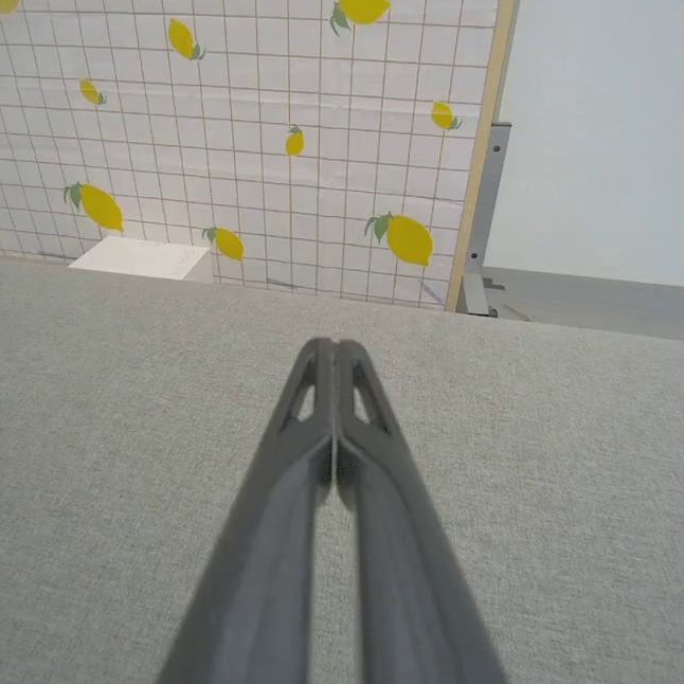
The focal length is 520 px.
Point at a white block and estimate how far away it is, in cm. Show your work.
Pixel: (119, 255)
Edge pixels: (88, 251), (211, 265)
Apparent span = √((211 − 88)² + (265 − 251)²) = 124 px
Physical span ≈ 24.0 cm
Depth = focal length × physical span / apparent span = 520 × 24.0 / 124 = 100.6 cm
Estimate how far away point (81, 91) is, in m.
0.896
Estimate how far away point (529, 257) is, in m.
1.066
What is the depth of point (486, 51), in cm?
74.1
